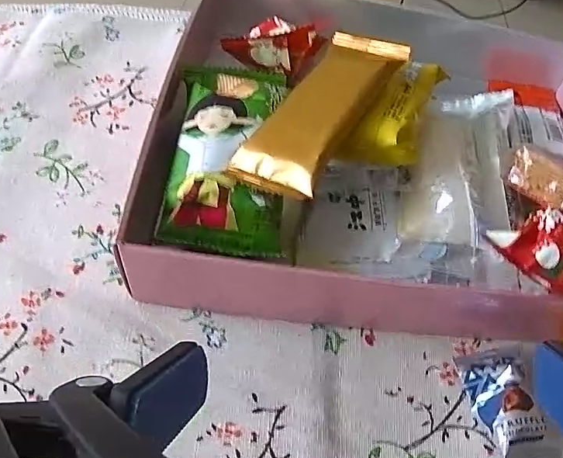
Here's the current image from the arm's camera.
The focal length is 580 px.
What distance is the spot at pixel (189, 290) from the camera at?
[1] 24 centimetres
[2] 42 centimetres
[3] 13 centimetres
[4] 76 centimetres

[1] 24 centimetres

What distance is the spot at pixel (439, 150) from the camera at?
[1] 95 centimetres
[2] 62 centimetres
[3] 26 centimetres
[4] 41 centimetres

[3] 26 centimetres

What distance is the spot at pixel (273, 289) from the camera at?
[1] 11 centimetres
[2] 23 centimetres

[2] 23 centimetres

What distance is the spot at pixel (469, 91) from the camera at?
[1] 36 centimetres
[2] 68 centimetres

[1] 36 centimetres

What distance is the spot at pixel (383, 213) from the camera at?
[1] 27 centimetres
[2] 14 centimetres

[1] 27 centimetres

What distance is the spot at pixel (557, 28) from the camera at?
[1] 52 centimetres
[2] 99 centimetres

[2] 99 centimetres

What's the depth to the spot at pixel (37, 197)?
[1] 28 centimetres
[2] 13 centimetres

[1] 28 centimetres

